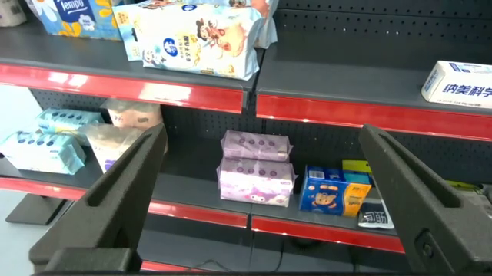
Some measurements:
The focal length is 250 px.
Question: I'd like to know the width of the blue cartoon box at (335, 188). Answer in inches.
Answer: approximately 6.2 in

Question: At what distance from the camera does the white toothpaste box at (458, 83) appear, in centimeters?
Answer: approximately 37.9 cm

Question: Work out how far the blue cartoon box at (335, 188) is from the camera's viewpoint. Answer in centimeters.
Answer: approximately 63.0 cm

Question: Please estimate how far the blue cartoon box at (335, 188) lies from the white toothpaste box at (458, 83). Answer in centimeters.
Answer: approximately 33.9 cm

